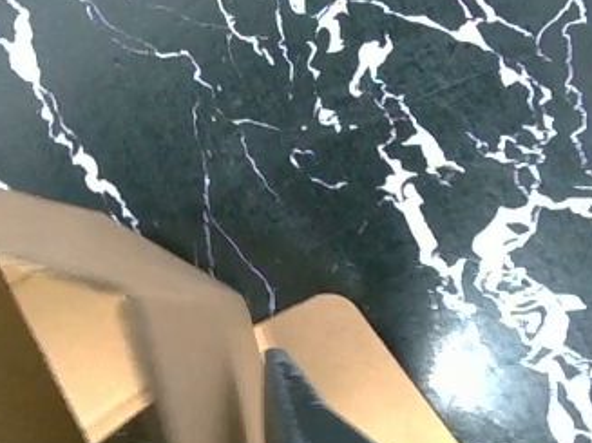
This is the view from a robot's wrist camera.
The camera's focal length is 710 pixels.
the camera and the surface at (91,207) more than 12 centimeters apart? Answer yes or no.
Yes.
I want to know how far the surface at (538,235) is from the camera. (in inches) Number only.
9.8
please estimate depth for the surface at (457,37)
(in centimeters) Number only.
25.7
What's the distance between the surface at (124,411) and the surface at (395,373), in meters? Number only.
0.103
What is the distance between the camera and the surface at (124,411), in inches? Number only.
10.3
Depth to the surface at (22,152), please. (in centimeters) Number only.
27.6
